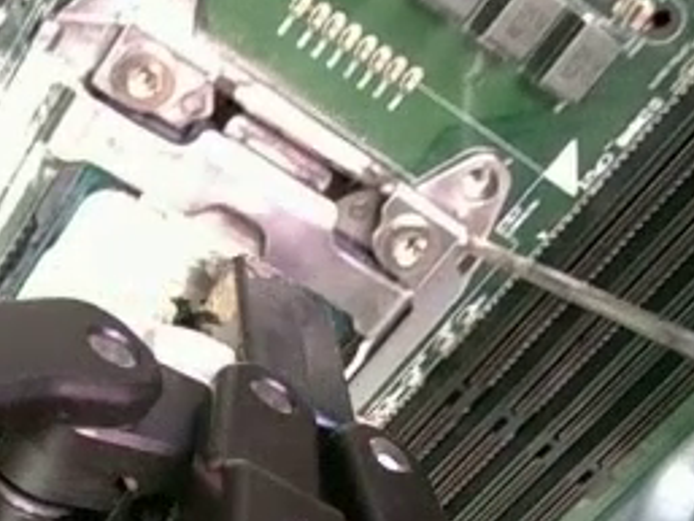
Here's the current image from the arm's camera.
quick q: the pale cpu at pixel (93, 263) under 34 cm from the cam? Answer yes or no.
yes
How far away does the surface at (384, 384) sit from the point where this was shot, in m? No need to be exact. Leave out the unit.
0.18
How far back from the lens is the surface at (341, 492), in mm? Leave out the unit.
118
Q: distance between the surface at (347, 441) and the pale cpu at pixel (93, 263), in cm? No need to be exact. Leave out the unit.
5
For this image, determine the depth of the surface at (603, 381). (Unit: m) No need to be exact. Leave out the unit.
0.18
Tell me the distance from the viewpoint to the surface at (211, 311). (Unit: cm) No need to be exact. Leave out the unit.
15
